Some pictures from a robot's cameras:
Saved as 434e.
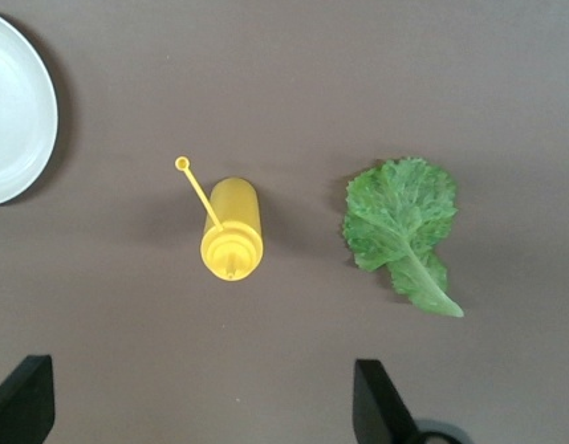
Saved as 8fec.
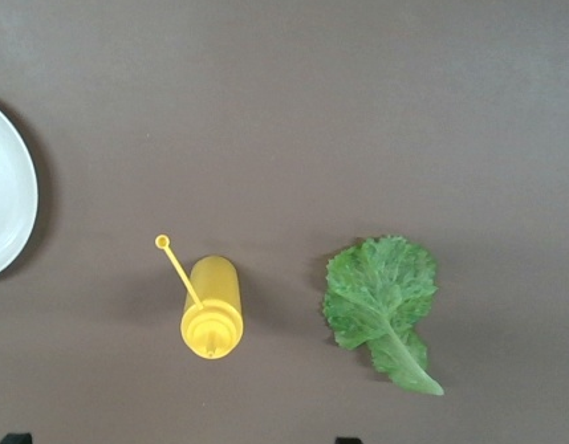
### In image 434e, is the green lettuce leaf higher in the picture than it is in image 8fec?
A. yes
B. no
A

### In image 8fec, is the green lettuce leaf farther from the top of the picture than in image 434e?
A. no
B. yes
B

